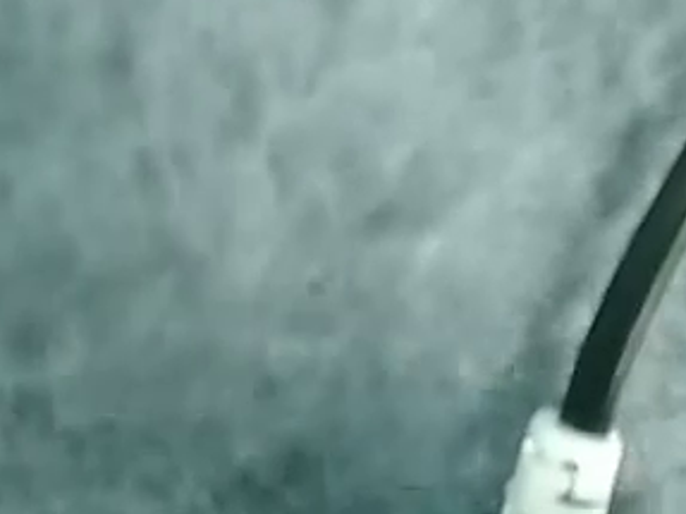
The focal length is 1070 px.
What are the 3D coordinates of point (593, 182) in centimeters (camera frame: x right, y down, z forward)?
(2.7, -0.8, 11.4)

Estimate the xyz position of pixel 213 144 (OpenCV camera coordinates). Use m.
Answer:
(-0.014, -0.012, 0.122)

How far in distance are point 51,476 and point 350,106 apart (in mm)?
58

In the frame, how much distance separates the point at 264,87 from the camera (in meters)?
0.120

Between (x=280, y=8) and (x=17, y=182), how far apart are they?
0.035 meters

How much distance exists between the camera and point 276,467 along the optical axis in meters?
0.129

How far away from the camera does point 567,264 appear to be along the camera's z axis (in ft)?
0.383

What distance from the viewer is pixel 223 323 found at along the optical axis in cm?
12.6

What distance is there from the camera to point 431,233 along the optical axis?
0.391 ft

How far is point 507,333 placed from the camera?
0.120m

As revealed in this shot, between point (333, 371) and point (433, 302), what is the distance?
1.4 centimetres

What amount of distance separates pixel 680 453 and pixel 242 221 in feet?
0.184

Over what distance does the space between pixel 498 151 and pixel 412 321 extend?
21mm

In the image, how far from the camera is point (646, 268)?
0.111 meters

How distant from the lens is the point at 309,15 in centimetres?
11.7

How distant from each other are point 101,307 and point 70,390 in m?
0.011

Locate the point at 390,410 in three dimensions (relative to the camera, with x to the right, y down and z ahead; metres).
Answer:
(0.005, 0.018, 0.124)

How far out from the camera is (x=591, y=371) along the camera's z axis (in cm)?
11.4
